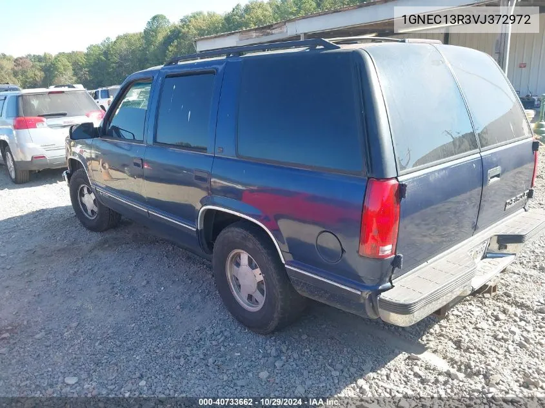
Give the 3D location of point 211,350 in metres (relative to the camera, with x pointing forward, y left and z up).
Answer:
(3.10, 0.43, -1.05)

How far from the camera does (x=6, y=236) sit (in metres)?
5.61

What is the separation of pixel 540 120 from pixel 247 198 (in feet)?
35.5

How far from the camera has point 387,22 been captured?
1272 cm

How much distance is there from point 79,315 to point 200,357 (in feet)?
4.23

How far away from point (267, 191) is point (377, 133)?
2.63 feet

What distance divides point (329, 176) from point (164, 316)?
6.48 ft

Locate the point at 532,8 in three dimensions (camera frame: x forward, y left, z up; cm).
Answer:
(1377, -827, 624)

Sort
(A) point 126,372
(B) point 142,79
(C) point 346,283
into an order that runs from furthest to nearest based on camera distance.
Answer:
(B) point 142,79
(A) point 126,372
(C) point 346,283

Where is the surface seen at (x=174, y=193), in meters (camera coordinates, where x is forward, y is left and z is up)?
(3.66, 0.83, 0.09)

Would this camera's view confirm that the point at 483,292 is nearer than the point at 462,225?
No

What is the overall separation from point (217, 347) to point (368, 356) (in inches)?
42.4

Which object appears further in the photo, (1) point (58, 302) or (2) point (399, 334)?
(1) point (58, 302)

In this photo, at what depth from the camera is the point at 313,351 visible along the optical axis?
3.04m

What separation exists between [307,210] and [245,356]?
1.21 metres

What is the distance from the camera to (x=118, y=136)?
4.44 metres

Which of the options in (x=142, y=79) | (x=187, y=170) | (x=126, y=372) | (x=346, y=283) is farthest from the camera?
(x=142, y=79)

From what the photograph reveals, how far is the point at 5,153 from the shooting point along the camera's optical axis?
28.4 ft

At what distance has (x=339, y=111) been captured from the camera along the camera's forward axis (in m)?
2.44

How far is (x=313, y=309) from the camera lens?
3553mm

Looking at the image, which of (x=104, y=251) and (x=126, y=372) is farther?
(x=104, y=251)

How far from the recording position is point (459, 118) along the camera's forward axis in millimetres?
2771

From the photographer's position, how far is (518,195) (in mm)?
3324
